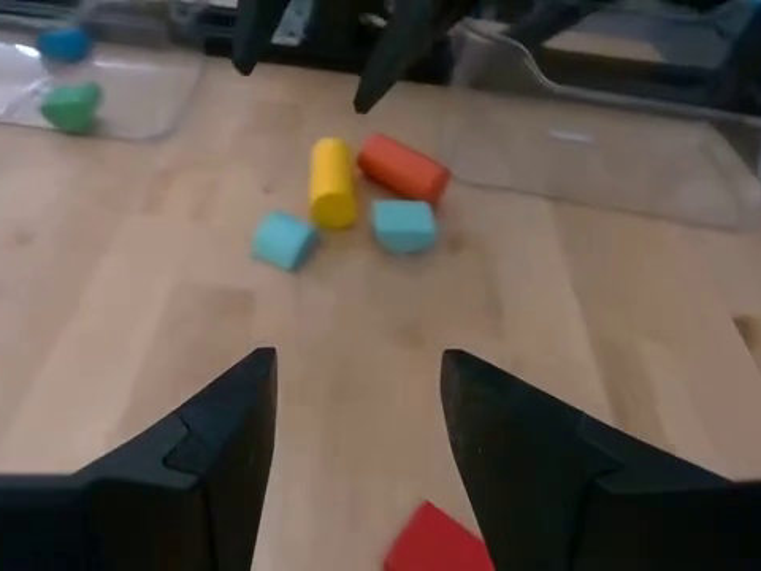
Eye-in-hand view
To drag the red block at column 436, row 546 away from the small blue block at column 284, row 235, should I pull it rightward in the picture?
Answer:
yes
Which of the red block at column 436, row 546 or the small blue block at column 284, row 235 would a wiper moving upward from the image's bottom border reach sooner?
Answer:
the red block
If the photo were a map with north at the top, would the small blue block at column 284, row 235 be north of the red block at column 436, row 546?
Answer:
yes
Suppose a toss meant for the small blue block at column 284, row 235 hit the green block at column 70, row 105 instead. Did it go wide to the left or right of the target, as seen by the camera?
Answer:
left
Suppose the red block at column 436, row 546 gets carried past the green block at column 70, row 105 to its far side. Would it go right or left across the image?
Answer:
left
